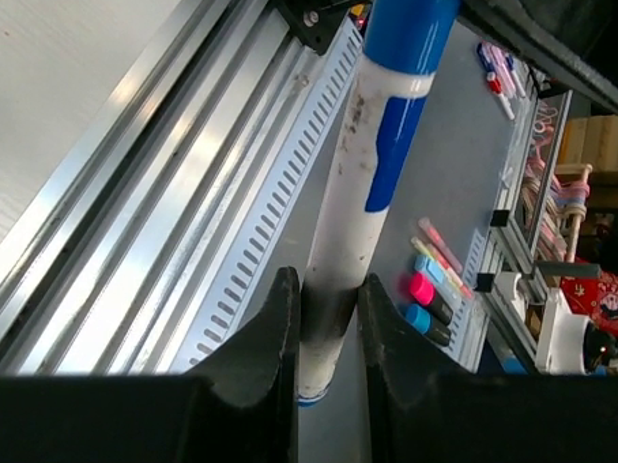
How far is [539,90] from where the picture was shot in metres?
0.975

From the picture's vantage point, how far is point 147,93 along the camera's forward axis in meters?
0.348

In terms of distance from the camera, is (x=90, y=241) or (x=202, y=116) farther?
(x=202, y=116)

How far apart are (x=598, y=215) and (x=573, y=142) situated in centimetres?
57.2

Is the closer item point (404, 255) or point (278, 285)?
point (278, 285)

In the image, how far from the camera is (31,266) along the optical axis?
0.982ft

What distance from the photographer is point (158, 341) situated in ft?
1.179

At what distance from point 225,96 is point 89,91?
0.106m

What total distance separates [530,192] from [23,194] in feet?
7.223

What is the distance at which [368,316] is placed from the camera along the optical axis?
10.4 cm

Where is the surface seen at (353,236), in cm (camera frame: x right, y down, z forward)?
(1.0, 0.1, 12.3)

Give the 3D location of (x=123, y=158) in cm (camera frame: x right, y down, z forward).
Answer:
(-11.7, -4.7, 34.2)

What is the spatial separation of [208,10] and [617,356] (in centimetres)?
86.7

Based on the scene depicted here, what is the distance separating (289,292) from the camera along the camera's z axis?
11.7 cm

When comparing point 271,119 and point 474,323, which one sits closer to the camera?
point 271,119

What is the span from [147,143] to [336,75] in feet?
0.701

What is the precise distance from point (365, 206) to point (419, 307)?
515 millimetres

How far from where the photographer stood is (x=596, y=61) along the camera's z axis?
0.124 metres

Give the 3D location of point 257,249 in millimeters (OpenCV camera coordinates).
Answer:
(-40, 14, 425)

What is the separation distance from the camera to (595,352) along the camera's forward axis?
0.902m

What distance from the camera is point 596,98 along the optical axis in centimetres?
12.3

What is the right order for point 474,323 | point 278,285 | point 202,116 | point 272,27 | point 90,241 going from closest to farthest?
1. point 278,285
2. point 90,241
3. point 202,116
4. point 272,27
5. point 474,323

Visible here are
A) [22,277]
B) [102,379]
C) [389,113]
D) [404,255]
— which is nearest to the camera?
[102,379]
